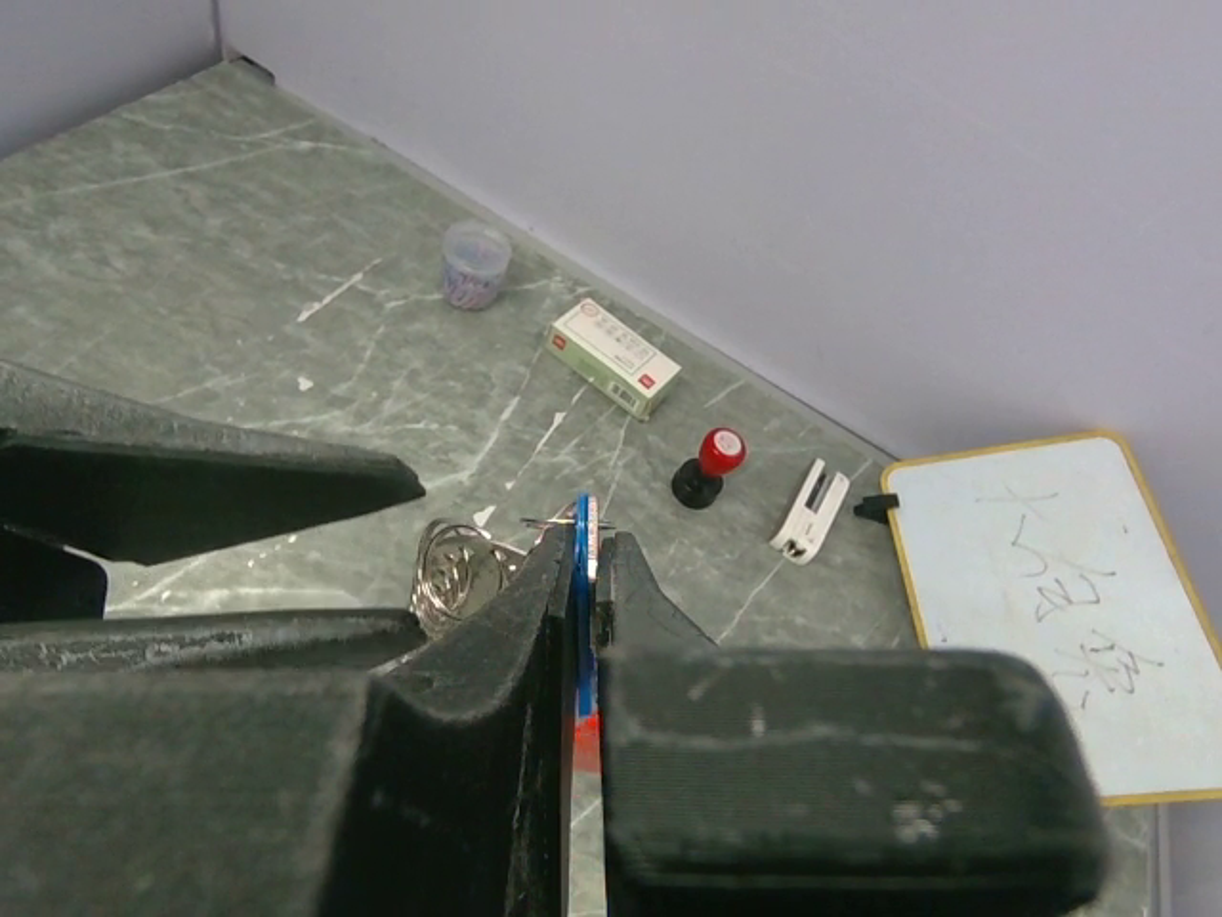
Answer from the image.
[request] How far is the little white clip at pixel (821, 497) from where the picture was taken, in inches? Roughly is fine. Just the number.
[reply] 26
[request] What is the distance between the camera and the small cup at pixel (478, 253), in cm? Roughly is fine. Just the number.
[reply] 66
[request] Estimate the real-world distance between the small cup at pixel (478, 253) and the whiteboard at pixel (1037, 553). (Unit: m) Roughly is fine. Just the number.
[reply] 0.54
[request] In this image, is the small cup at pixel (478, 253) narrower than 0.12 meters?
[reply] Yes.
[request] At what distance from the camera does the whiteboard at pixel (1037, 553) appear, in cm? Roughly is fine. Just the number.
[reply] 63
